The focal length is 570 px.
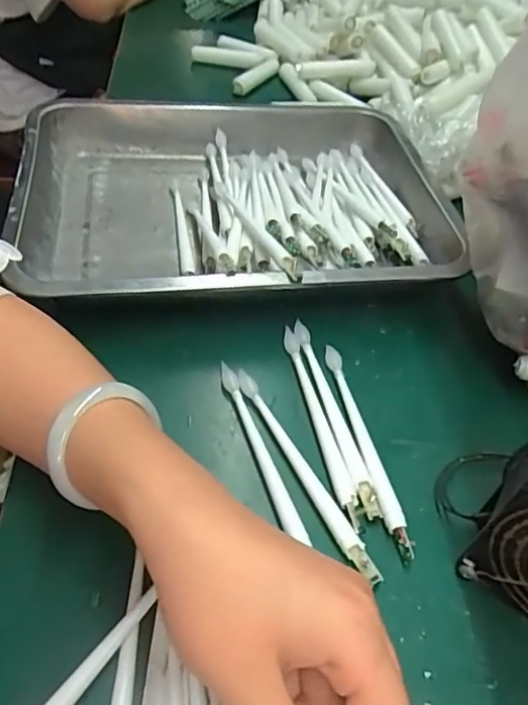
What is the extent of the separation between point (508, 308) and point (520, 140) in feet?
0.35

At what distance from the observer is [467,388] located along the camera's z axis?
1.321 ft

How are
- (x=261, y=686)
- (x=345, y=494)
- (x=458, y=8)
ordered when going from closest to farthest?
(x=261, y=686)
(x=345, y=494)
(x=458, y=8)

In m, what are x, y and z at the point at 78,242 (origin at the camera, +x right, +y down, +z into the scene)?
(-0.149, -0.088, 0.454)

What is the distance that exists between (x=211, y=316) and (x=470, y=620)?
25.9 cm

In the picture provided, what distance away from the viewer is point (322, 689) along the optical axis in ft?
0.72

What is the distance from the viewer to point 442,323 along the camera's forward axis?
0.44 m

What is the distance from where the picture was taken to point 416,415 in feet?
1.26

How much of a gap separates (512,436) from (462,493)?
57mm

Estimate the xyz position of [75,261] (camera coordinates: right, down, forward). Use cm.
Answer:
(-14.6, -7.1, 43.9)

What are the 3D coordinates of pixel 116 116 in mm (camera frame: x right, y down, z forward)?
(-131, -209, 505)

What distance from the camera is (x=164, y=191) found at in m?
0.51

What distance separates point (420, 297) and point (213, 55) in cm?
41.2

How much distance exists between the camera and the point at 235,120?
552 mm

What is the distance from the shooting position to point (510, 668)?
0.29 meters

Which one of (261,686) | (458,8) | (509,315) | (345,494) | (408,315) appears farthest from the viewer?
(458,8)

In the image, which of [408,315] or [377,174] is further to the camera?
[377,174]

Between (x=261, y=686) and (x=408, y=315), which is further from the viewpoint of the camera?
(x=408, y=315)

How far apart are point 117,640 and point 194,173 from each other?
40.3 cm

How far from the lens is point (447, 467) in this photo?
1.176 feet

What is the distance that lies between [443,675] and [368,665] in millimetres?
121

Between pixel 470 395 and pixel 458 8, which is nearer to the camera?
pixel 470 395

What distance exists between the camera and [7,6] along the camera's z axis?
0.78 metres
